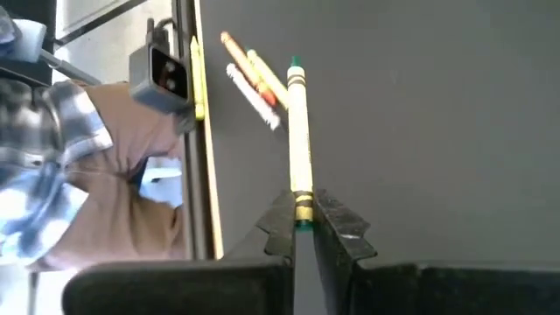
Is the surface at [402, 48] more in the foreground than the yellow-green crayon at [299, 141]? -> No
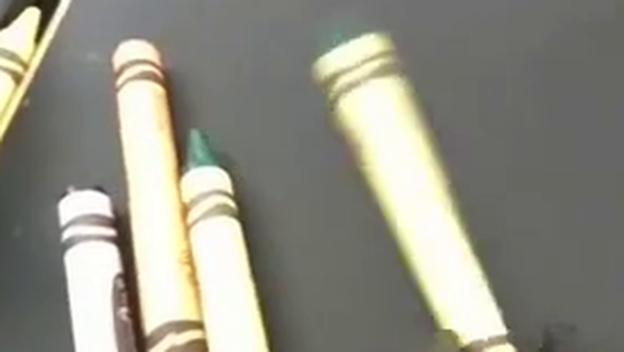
Is the surface at [119, 228] more in the foreground than the yellow-green crayon at [416, 237]? -> No
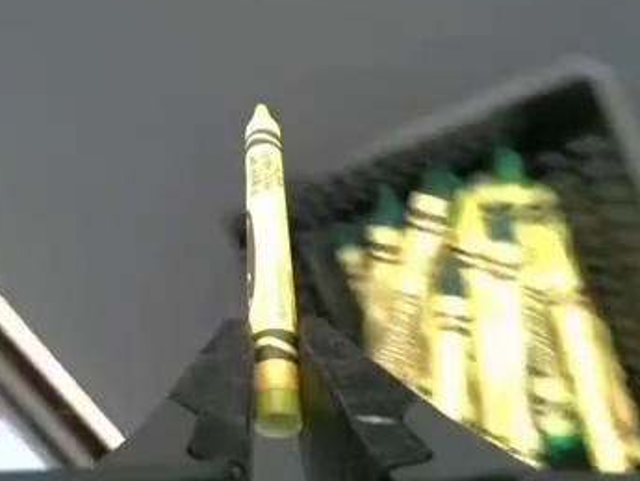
Is the surface at [399, 216] more in the foreground than the yellow crayon at [266, 251]? -> No
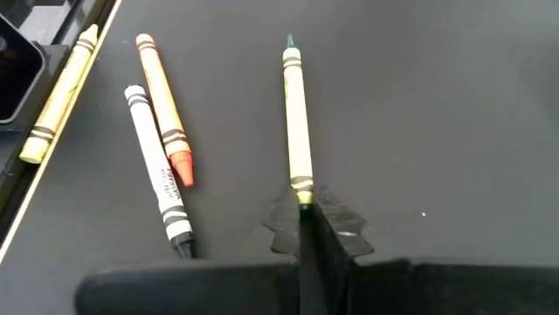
Is the surface at [91, 66] more in the foreground than the surface at [147, 230]? -> No
